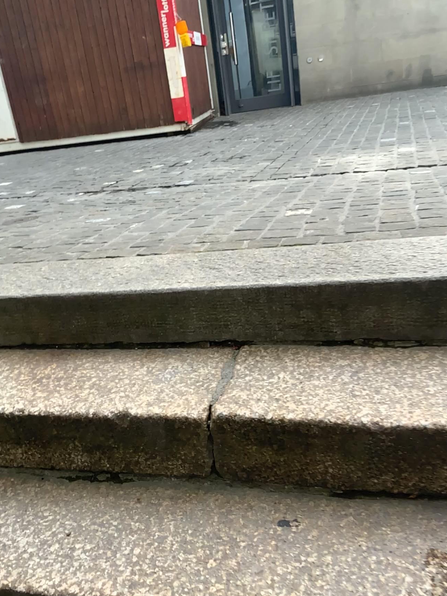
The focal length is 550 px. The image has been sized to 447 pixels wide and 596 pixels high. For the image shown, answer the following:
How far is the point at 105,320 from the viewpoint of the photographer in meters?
1.47

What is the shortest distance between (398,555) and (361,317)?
52cm

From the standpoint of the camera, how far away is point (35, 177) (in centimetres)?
471

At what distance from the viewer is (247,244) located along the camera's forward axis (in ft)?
5.58

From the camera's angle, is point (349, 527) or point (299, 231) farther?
point (299, 231)

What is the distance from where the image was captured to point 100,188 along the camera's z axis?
3.75 meters

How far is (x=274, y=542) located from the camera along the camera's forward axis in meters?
1.02

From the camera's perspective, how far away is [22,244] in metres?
2.23

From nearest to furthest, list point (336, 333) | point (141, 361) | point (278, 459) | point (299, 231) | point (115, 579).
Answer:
point (115, 579)
point (278, 459)
point (336, 333)
point (141, 361)
point (299, 231)

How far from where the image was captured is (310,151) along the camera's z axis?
13.3ft

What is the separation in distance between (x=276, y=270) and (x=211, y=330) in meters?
0.23

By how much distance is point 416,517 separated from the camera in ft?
3.38

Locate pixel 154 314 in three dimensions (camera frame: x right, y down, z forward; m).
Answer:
(-0.18, 0.04, 1.42)

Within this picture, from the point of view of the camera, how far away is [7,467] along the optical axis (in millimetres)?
1327

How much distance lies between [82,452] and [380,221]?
3.89ft

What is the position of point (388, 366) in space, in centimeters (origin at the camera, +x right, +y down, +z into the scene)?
(36, 15, 123)

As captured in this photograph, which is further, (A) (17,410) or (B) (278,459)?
(A) (17,410)

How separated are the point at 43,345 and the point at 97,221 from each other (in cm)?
108

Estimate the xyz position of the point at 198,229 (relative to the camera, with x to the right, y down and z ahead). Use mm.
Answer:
(-90, -252, 2025)

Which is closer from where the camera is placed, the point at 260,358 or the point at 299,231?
the point at 260,358

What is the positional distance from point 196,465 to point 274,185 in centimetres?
204

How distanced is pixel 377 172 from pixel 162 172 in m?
1.72

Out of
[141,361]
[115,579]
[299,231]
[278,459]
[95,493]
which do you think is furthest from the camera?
[299,231]
